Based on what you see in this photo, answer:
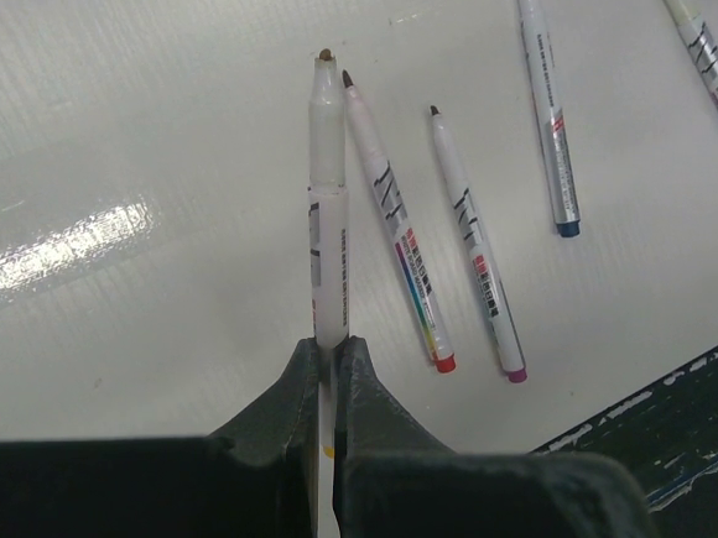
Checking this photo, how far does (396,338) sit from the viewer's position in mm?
215

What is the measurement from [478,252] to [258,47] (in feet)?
0.403

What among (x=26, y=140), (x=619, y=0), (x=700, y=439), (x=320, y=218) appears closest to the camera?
(x=320, y=218)

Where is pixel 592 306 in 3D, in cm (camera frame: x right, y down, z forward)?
(11.7, 1.9, 23.9)

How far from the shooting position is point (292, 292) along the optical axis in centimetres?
20.0

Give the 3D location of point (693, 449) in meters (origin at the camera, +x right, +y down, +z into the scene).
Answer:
(0.190, 0.103, 0.269)

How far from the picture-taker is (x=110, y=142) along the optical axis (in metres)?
0.175

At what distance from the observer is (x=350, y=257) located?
0.668ft

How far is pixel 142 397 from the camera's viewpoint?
0.191 meters

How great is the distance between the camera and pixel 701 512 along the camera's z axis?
0.904 feet

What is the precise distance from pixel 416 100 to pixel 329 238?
10.2 centimetres

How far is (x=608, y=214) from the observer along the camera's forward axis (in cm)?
23.3

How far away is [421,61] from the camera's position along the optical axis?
0.199 metres

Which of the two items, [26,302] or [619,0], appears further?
[619,0]

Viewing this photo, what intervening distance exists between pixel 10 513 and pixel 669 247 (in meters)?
0.282

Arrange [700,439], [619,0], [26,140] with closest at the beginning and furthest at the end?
[26,140] < [619,0] < [700,439]

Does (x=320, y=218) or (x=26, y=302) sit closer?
(x=320, y=218)

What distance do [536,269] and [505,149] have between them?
2.29 inches

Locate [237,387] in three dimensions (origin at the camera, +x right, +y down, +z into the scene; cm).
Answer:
(-5.1, 4.9, 20.0)

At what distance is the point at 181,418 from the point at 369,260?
10.1 centimetres

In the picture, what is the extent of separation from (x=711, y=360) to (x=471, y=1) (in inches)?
9.05

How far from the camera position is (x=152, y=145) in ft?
0.585
